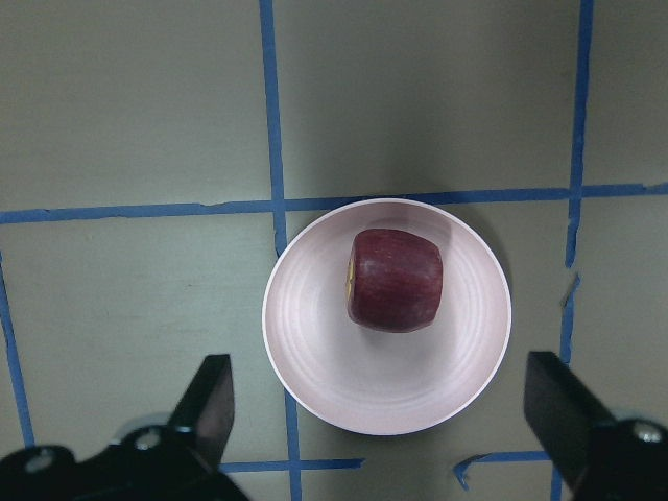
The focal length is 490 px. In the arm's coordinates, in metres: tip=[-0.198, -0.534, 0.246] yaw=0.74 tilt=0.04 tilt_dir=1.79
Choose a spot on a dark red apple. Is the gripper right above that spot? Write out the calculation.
Dark red apple: at (395, 268)
Where the gripper would land: (360, 260)
Gap right in the image ≈ 0.023 m
Gap up in the image ≈ -0.005 m
Image right, in the arm's axes = (cos(yaw), sin(yaw)) = (cos(0.74), sin(0.74)) = (0.738, 0.674)
Image up, in the arm's axes = (-sin(yaw), cos(yaw)) = (-0.674, 0.738)
Move = gap right · image right + gap up · image up = 0.023 · (0.738, 0.674) + (-0.005) · (-0.674, 0.738) = (0.020, 0.012) m
Goal = tip + move = (-0.198, -0.534) + (0.020, 0.012) = (-0.178, -0.522) m
Length of the move = √(0.020² + 0.012²) = 0.023 m
Lined up (within 0.02 m)? 0.023 ≥ 0.02, so no
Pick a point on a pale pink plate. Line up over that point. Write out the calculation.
Pale pink plate: at (370, 381)
Where the gripper would land: (360, 260)
Gap right in the image ≈ 0.008 m
Gap up in the image ≈ -0.120 m
Image right, in the arm's axes = (cos(yaw), sin(yaw)) = (cos(0.74), sin(0.74)) = (0.738, 0.674)
Image up, in the arm's axes = (-sin(yaw), cos(yaw)) = (-0.674, 0.738)
Move = gap right · image right + gap up · image up = 0.008 · (0.738, 0.674) + (-0.120) · (-0.674, 0.738) = (0.087, -0.083) m
Goal = tip + move = (-0.198, -0.534) + (0.087, -0.083) = (-0.111, -0.617) m
Length of the move = √(0.087² + (-0.083)²) = 0.120 m
Lined up to begin with (within 0.02 m)? 0.120 ≥ 0.02, so no
